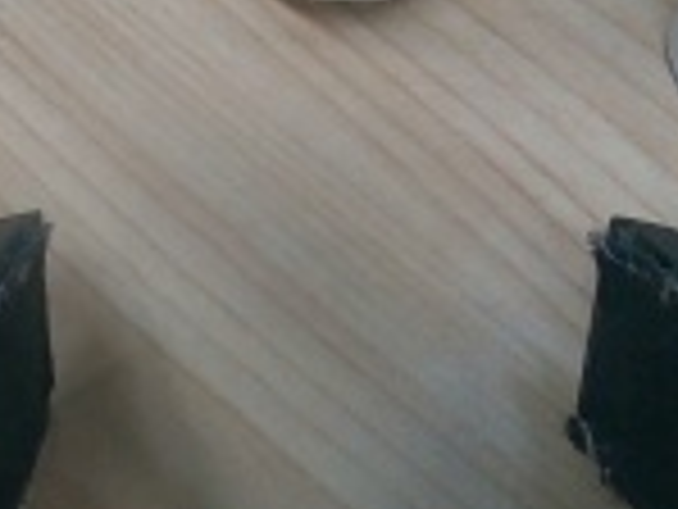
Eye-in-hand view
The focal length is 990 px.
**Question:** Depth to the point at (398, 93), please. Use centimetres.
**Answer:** Roughly 13.1 centimetres from the viewpoint.

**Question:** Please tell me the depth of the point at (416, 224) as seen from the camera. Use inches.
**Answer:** The point at (416, 224) sits about 4.8 inches away.

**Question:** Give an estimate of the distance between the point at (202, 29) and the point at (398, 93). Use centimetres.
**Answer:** Just about 2.8 centimetres.

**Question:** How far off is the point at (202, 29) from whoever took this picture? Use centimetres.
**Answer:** Close to 13.3 centimetres.

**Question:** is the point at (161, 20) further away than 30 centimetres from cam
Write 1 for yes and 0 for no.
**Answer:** 0

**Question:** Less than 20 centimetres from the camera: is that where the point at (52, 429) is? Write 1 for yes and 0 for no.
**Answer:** 1

